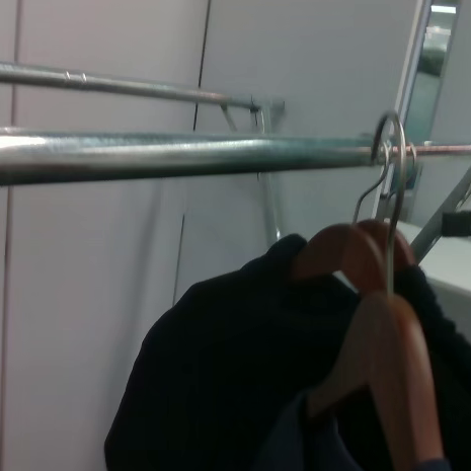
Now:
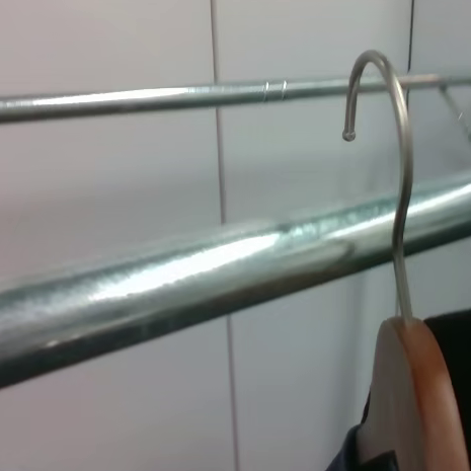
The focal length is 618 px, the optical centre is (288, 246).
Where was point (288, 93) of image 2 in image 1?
[87, 84]
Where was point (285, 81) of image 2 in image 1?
[84, 74]
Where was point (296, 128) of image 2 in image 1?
[89, 122]
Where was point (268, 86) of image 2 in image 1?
[69, 75]
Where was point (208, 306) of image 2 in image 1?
[35, 169]
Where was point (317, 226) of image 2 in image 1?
[110, 138]
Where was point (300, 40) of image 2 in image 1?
[100, 43]
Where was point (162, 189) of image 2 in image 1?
out of view
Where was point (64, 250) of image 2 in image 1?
out of view
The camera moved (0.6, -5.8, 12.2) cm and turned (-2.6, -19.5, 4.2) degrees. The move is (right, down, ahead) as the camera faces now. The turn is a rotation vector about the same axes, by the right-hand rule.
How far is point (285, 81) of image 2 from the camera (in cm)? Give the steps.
In image 1: (84, 74)
Lens distortion: small
Corrected for the turn = (84, 74) rotated by (2.6, 19.5, -4.2) degrees = (288, 61)
Disparity in y = 61 - 81 = -20 px
Pixels from centre = 61 - 246 = -185 px
Depth = (focal length · move down - pixels from centre · move ahead) / disparity = (618 · (-5.8) - (-185) · 12.2) / (-20) = (-3584.4 - (-2257)) / (-20) = -1327.4 / (-20) = 66.4 cm
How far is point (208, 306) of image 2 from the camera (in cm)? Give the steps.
In image 1: (35, 169)
Lens distortion: small
Corrected for the turn = (35, 169) rotated by (2.6, 19.5, -4.2) degrees = (252, 157)
Disparity in y = 157 - 306 = -149 px
Pixels from centre = 157 - 246 = -89 px
Depth = (focal length · move down - pixels from centre · move ahead) / disparity = (618 · (-5.8) - (-89) · 12.2) / (-149) = (-3584.4 - (-1085.8)) / (-149) = -2498.6 / (-149) = 16.8 cm
